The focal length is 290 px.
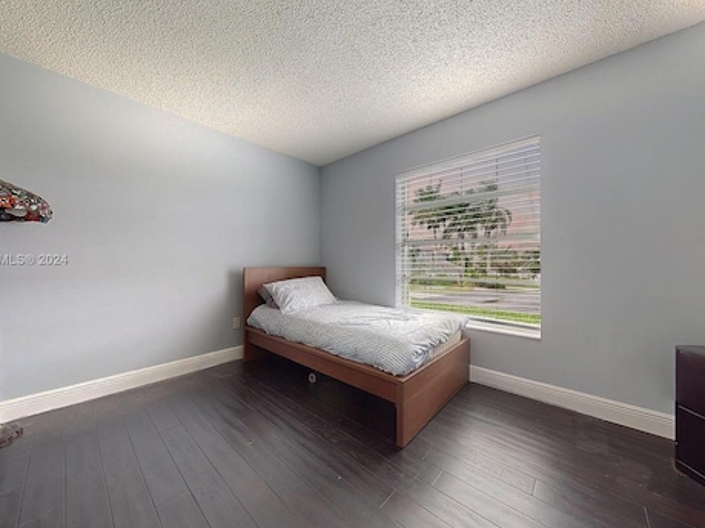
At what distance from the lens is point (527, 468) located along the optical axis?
1.44 m

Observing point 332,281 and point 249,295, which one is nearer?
point 249,295

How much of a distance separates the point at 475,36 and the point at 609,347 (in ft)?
7.06

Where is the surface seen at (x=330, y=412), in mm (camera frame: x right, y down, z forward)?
(-141, 1037, 2024)

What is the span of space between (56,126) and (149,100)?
2.13 feet

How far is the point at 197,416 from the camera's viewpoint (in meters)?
1.98

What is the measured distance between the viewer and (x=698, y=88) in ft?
5.10

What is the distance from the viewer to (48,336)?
6.88ft

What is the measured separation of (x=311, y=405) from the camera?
2112 millimetres

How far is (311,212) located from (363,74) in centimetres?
200

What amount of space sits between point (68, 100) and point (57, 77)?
15 centimetres

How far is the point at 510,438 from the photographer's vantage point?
169 cm

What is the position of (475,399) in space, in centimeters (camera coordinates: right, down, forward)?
(94, 103, 214)

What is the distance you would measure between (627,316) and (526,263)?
2.27ft

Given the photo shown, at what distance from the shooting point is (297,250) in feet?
12.0

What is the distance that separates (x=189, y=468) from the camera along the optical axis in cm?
150

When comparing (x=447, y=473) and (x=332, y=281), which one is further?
(x=332, y=281)

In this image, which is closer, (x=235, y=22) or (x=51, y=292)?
(x=235, y=22)

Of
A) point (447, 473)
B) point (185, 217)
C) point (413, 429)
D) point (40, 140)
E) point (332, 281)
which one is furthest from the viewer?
point (332, 281)

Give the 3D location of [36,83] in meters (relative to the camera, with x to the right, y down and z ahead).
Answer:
(-2.16, -1.24, 2.04)

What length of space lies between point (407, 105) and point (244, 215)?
197cm

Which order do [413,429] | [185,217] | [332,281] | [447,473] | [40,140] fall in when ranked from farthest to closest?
[332,281], [185,217], [40,140], [413,429], [447,473]

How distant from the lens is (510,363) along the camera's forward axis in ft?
7.37
